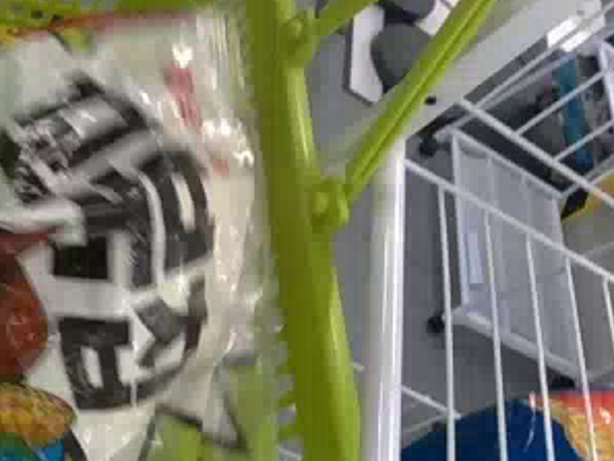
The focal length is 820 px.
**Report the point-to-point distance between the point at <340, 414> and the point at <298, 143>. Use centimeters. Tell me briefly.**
Straight line: 10.7 cm.

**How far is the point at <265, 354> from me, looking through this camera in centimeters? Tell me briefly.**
It's about 29.9 cm away.

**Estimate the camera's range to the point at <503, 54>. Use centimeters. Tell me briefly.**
Around 29.1 cm.

